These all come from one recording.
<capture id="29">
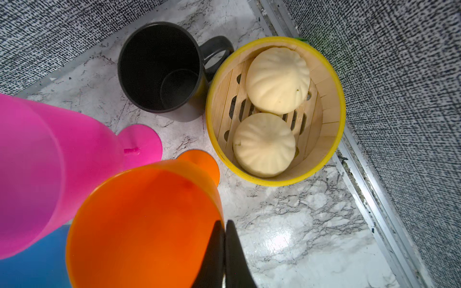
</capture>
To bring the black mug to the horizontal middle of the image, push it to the right.
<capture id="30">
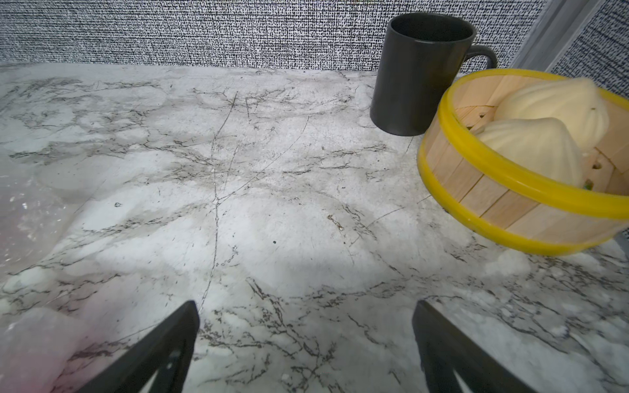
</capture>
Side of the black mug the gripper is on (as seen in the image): left
